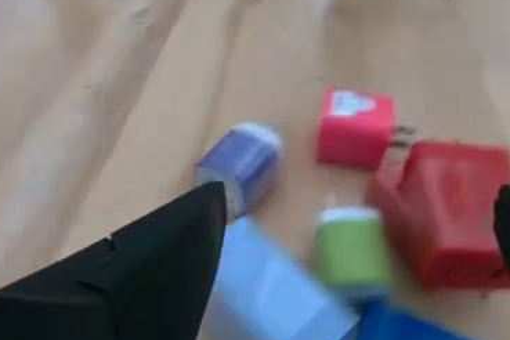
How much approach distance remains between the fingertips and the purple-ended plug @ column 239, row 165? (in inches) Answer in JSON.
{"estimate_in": 3.6}
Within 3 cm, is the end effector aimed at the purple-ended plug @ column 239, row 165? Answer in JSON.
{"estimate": false}
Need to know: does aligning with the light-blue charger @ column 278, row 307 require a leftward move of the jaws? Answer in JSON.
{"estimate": true}
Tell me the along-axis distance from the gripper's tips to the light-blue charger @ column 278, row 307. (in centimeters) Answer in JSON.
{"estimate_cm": 1.8}
